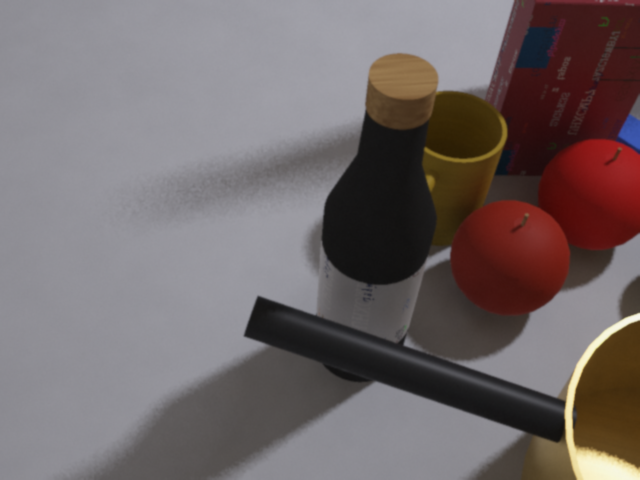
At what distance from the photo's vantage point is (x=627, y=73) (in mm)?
509

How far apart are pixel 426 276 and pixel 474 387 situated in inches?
6.78

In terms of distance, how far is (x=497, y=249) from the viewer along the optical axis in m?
0.463

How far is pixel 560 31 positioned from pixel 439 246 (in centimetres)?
17.2

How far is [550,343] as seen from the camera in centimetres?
50.0

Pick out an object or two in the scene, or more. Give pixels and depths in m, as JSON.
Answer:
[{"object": "bottle", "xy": [381, 209], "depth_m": 0.351}]

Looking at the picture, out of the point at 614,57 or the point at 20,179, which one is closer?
the point at 614,57

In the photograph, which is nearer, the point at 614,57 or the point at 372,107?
the point at 372,107

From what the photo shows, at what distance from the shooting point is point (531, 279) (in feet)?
1.510

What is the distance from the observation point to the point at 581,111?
53.7 centimetres

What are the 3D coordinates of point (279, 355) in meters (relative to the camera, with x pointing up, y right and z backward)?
(-0.077, -0.027, -0.486)

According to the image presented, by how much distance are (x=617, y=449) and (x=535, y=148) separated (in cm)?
23.3

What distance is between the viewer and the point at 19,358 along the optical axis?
47.7 cm

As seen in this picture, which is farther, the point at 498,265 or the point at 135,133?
the point at 135,133

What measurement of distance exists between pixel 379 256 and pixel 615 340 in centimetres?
15.4

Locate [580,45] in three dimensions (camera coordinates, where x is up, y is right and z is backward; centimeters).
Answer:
(13.1, 17.5, -48.9)

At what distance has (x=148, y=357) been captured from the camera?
481 millimetres

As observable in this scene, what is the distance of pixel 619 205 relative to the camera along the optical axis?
495 mm
